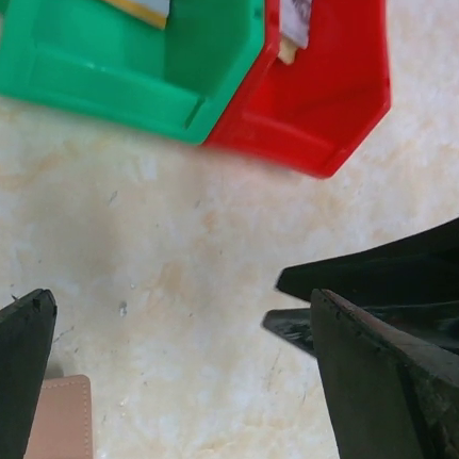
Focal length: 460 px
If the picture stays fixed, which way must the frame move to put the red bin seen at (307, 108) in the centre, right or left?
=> Right
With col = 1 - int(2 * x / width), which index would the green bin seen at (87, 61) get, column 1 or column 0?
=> Column 1
